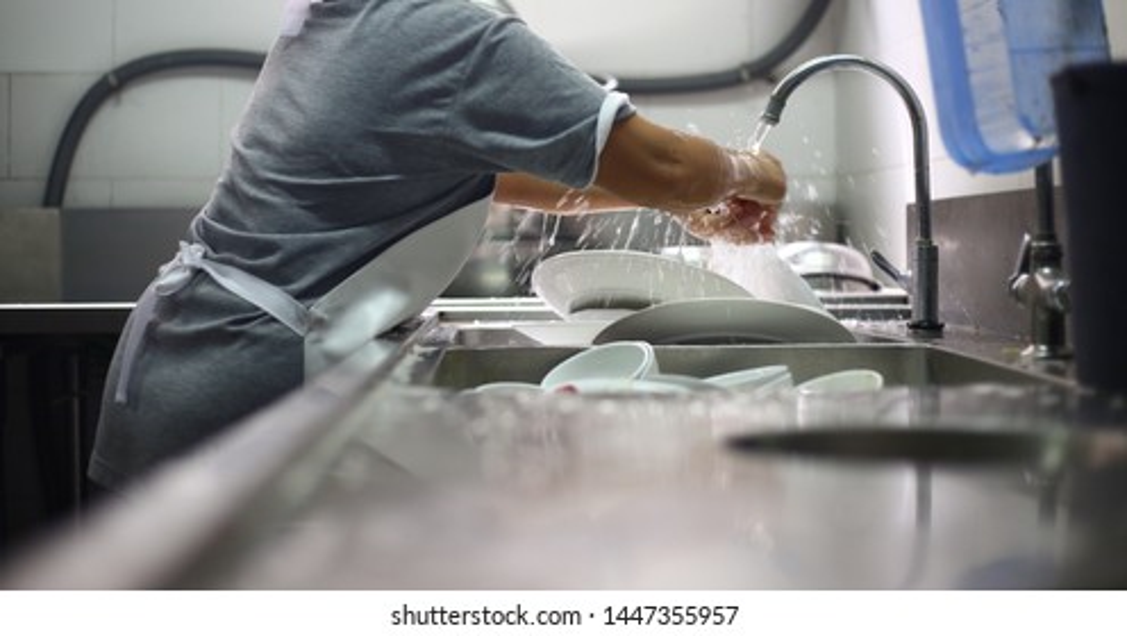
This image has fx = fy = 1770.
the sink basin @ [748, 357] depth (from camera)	5.7 feet.
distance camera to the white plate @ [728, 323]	5.8 feet.
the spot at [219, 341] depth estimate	5.6 feet.
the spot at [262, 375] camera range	5.6 feet.
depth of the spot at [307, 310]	5.6 feet.
